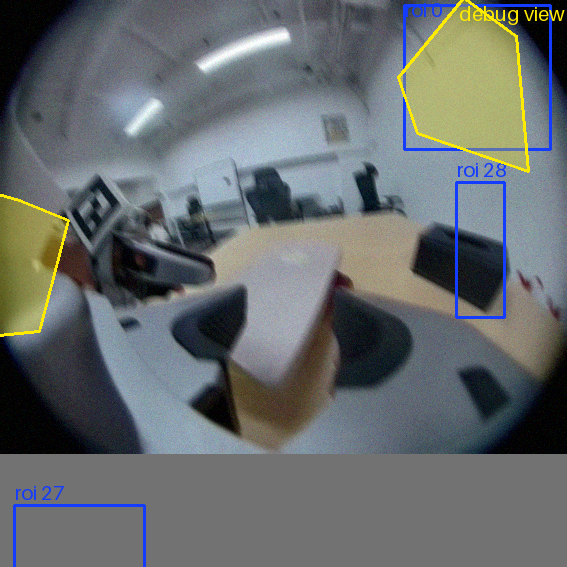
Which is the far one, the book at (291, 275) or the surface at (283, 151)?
The surface at (283, 151) is further.
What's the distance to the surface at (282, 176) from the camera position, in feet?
8.7 feet.
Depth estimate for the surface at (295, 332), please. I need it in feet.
Maybe 0.4 feet.
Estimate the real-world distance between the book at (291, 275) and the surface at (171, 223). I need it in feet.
Around 16.4 feet.
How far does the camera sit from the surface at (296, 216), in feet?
7.2 feet from the camera.
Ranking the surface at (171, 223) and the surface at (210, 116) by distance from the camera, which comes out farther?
The surface at (171, 223), by depth.
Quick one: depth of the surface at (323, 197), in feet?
I'd estimate 8.7 feet.
